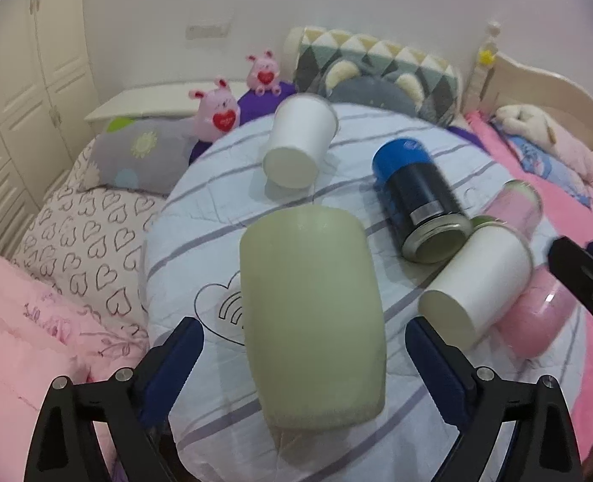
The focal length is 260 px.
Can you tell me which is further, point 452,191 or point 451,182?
point 451,182

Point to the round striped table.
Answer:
[207, 239]

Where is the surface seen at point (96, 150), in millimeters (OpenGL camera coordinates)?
(-879, 398, -846)

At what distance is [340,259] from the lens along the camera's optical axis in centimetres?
11.9

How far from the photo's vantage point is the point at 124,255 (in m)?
0.681

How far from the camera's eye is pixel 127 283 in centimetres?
62.5

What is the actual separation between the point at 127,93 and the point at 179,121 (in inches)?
29.51

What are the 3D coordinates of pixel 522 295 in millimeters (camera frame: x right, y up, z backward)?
(184, -43, -151)

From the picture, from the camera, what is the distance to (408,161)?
0.214 meters

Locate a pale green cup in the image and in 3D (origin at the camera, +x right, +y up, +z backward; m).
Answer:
(313, 319), at (0.007, -0.032, -0.105)

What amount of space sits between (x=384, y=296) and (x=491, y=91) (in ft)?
4.343

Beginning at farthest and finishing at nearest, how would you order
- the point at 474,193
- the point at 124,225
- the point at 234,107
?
the point at 124,225 > the point at 234,107 > the point at 474,193

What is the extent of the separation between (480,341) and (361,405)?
0.146 meters

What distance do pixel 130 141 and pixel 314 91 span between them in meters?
0.748

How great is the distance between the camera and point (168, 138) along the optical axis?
828 millimetres

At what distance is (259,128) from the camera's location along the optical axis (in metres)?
0.335

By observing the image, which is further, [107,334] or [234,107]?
[234,107]

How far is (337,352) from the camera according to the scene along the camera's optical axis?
0.100 metres

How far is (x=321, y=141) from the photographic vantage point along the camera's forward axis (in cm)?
24.2
